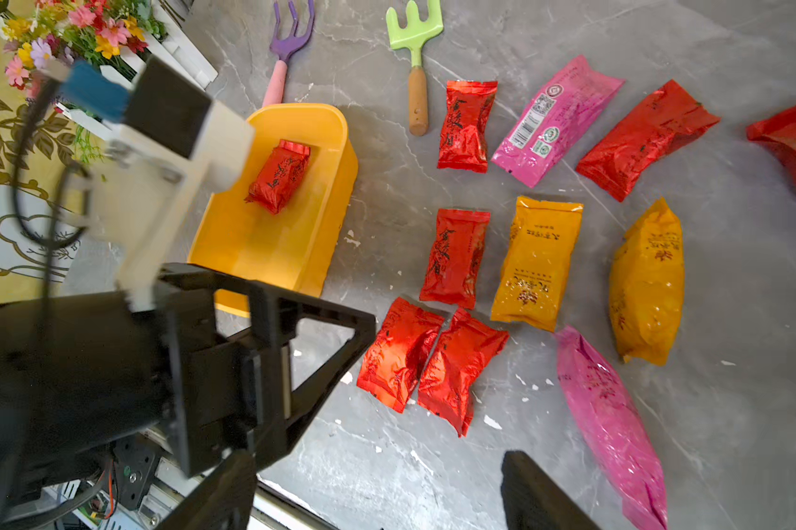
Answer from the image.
Q1. gap between jaw tips and the red tea bag at (471,341)?
[a] 62 cm
[b] 106 cm
[c] 21 cm
[d] 36 cm
A1. c

Q2. gripper-frame offset to the pink sachet at (569,103)?
[a] 19 cm right, then 10 cm down, then 28 cm forward
[b] 19 cm left, then 10 cm down, then 28 cm forward
[c] 19 cm left, then 10 cm up, then 28 cm forward
[d] 19 cm right, then 10 cm up, then 28 cm forward
A2. d

Q3. Do we move right or left to line up with the red sachet at (670,119)?
[a] left
[b] right
A3. b

Q4. In the gripper's camera frame: up or down to point at the red sachet at (670,119)?
[a] down
[b] up
A4. b

Q5. How far does the hand need to go straight ahead to be even with the red sachet at (670,119)?
[a] 25 cm
[b] 15 cm
A5. a

